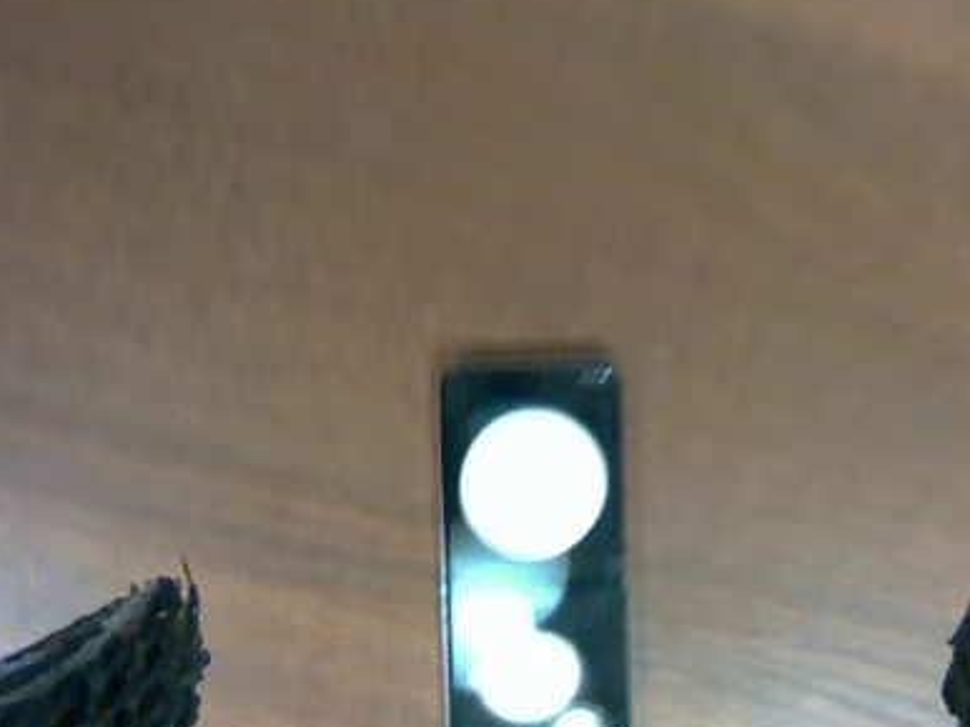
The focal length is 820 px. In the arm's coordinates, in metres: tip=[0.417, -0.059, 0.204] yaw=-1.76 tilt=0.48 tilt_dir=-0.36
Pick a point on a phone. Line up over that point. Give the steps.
Phone: pixel (532, 467)
Where the gripper would land: (539, 450)
Offset right in the image ≈ -0.003 m
Offset up in the image ≈ -0.007 m
Image right, in the arm's axes = (cos(yaw), sin(yaw)) = (cos(-1.76), sin(-1.76)) = (-0.188, -0.982)
Image up, in the arm's axes = (-sin(yaw), cos(yaw)) = (0.982, -0.188)
Move = offset right × image right + offset up × image up = -0.003 × (-0.188, -0.982) + (-0.007) × (0.982, -0.188) = (-0.006, 0.004) m
Target = tip + move = (0.417, -0.059) + (-0.006, 0.004) = (0.411, -0.055) m
Distance to move = √((-0.006)² + 0.004²) = 0.007 m
Lined up to begin with (within 0.02 m)? 0.007 < 0.02, so yes
